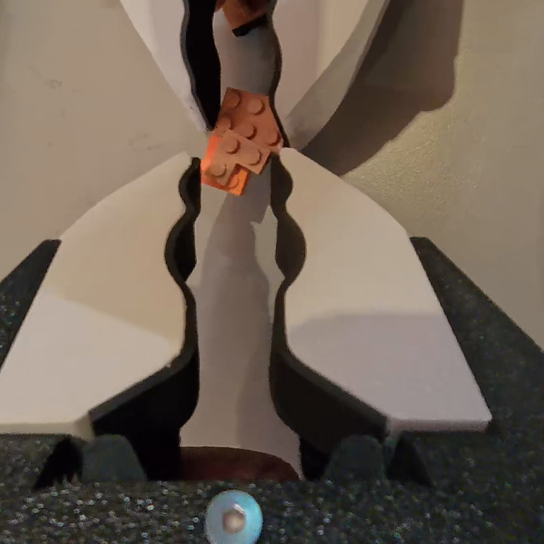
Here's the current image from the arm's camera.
### What depth does the camera see pixel (322, 143) at?
Approximately 169 mm

### What's the depth to pixel (419, 392)?
Approximately 72 mm

### Pixel (248, 405) — depth?
Approximately 182 mm

